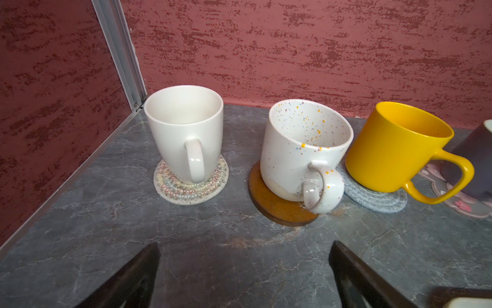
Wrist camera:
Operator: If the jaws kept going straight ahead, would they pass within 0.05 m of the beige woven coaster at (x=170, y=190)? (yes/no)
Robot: no
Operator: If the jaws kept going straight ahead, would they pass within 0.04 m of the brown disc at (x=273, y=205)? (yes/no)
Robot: no
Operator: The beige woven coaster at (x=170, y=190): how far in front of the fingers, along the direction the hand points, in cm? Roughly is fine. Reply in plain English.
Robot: Depth-wise, along the approach, the beige woven coaster at (x=170, y=190) lies in front of the fingers by 12 cm.
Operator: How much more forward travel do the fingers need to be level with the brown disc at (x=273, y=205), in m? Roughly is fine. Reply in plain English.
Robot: Along the gripper's pointing direction, the brown disc at (x=273, y=205) lies ahead of the fingertips by 0.11 m.
